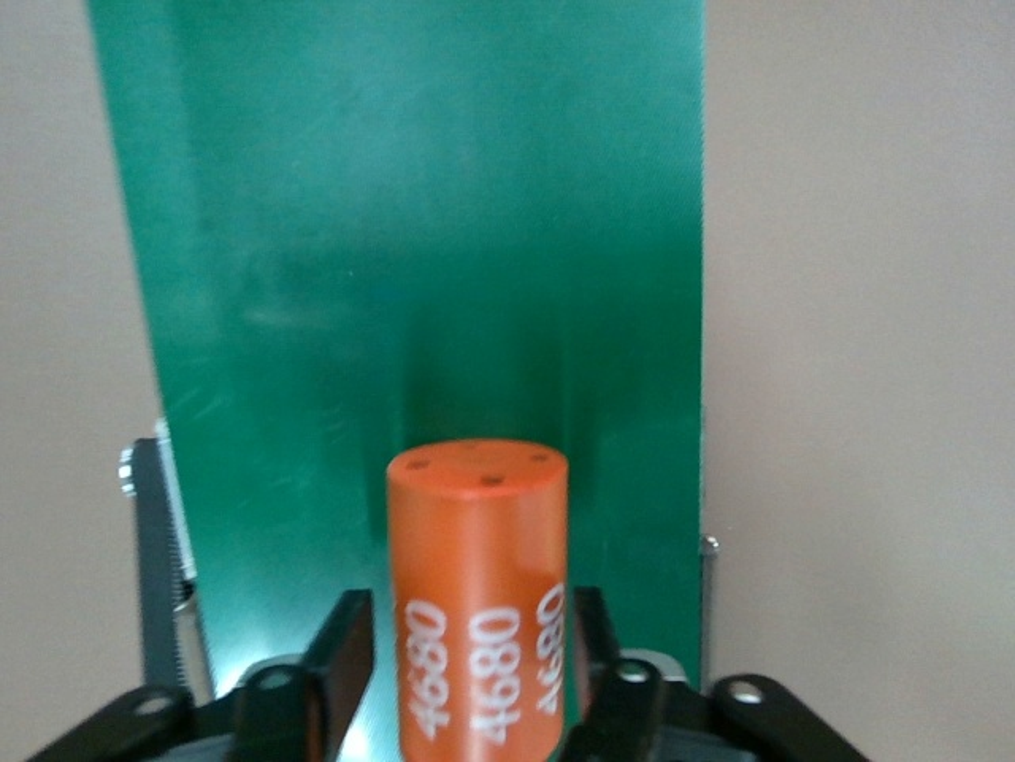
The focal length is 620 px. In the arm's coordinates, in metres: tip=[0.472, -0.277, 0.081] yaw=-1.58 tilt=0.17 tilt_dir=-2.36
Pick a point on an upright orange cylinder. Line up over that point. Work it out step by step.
Upright orange cylinder: pixel (478, 588)
Going straight down, the gripper lands at: (473, 620)
Offset right in the image ~ 0.000 m
Offset up in the image ~ 0.025 m
Image right, in the arm's axes = (cos(yaw), sin(yaw)) = (cos(-1.58), sin(-1.58)) = (-0.009, -1.000)
Image up, in the arm's axes = (-sin(yaw), cos(yaw)) = (1.000, -0.009)
Move = offset right * image right + offset up * image up = 0.000 * (-0.009, -1.000) + 0.025 * (1.000, -0.009) = (0.025, 0.000) m
Target = tip + move = (0.472, -0.277) + (0.025, 0.000) = (0.497, -0.277) m
Length of the move = sqrt(0.025**2 + 0.000**2) = 0.025 m
Lined up already (within 0.02 m)? 0.025 >= 0.02, so no
